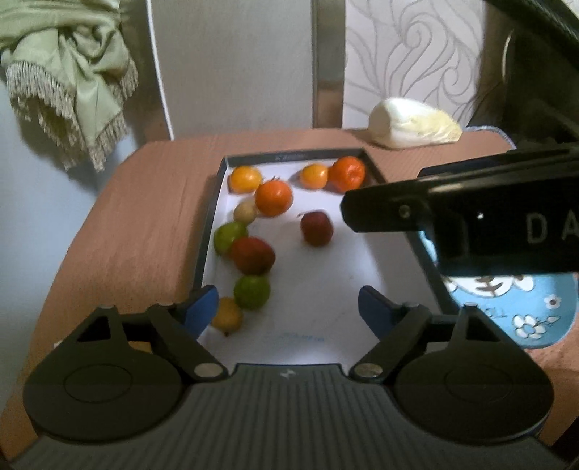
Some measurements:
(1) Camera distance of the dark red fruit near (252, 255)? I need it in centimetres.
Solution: The photo places the dark red fruit near (252, 255) at a depth of 20.8 centimetres.
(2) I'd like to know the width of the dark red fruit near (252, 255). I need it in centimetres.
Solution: The breadth of the dark red fruit near (252, 255) is about 3.6 centimetres.
